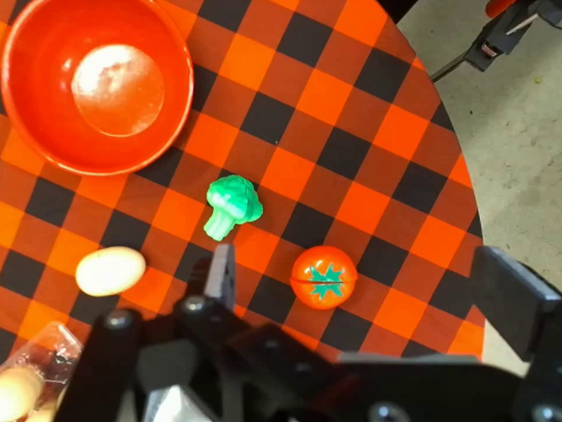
Query: As a shutter curtain closes across the frame starting from the right, which is hidden last, the green broccoli or the tomato at (323, 273)?
Result: the green broccoli
Query: If the green broccoli were moved halfway toward the tomato at (323, 273), would it then be right of the tomato at (323, 273) in the camera's view?
Result: no
Query: Discarding the one that sits higher in the picture, which of the tomato at (323, 273) or the green broccoli is kept?
Result: the tomato
Query: Reading the image from its top edge downward, does the green broccoli come before the tomato at (323, 273)?
Result: yes
